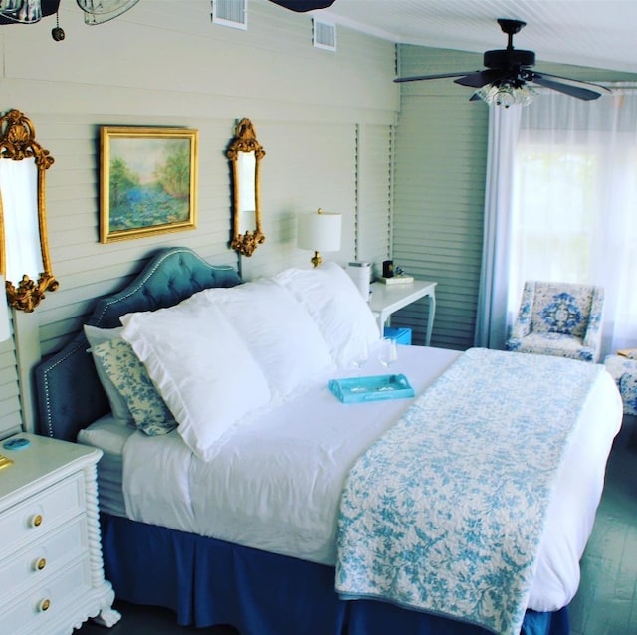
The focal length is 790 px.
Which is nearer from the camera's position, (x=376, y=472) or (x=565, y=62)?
(x=376, y=472)

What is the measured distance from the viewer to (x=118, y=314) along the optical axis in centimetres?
352

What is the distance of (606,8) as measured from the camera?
3.21 meters

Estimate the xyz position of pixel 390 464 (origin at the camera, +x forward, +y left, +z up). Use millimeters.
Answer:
(2896, -264, -536)

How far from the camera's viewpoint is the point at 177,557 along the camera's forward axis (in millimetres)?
3121

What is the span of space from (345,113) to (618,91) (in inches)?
75.7

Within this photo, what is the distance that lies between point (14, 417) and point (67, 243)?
2.49ft

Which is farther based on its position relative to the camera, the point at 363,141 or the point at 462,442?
the point at 363,141

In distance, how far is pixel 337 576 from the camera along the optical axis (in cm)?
276

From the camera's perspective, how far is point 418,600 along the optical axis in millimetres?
2688

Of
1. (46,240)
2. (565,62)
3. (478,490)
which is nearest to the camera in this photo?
(478,490)

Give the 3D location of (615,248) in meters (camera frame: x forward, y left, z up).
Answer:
(5.84, -2.19, 0.51)

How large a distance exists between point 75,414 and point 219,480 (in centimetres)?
76

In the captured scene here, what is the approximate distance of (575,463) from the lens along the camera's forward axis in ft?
9.98

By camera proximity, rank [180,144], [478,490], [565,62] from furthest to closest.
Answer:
[565,62], [180,144], [478,490]

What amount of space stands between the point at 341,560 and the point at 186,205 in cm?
207

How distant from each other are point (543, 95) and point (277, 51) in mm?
2272

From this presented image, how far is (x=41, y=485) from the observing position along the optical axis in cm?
272

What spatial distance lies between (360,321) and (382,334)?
40.3 inches

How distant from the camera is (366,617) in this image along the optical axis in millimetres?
2854

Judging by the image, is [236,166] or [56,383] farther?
[236,166]

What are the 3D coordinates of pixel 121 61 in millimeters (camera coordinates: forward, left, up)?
(3473, 861, 1123)

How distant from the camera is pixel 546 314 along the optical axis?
5867mm
